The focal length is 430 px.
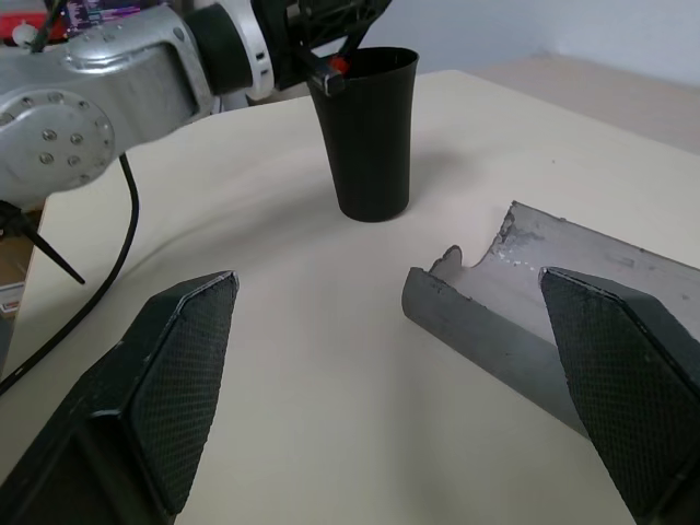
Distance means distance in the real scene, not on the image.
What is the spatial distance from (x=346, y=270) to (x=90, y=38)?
19.1 centimetres

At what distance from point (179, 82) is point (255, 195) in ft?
0.546

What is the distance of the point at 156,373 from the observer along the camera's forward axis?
62 millimetres

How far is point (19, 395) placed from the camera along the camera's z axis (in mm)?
237

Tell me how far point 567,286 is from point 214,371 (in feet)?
0.246

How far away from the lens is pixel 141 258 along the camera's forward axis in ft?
1.088

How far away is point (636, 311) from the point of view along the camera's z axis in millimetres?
71

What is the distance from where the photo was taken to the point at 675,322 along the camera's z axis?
6.9 centimetres

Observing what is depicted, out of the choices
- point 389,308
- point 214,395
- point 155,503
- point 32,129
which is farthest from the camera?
point 389,308

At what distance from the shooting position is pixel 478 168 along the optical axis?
0.396 metres

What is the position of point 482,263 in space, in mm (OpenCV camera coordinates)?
(93, 1, 292)

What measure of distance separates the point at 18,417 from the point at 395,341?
0.206m

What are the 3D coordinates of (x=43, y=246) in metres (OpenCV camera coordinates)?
(-0.168, -0.008, 0.239)

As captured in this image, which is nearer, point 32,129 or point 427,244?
point 32,129

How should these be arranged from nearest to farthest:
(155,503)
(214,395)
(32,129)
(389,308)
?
(155,503), (214,395), (32,129), (389,308)

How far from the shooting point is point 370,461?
18.8 centimetres

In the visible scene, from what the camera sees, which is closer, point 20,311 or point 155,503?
point 155,503

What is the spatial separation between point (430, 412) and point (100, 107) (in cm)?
21.7

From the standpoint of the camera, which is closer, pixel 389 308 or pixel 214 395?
pixel 214 395

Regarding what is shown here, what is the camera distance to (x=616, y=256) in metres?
0.256

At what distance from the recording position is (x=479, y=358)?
8.81 inches

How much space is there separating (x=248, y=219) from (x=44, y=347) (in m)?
0.168

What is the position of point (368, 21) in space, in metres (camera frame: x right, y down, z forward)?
(0.014, -0.144, 0.257)
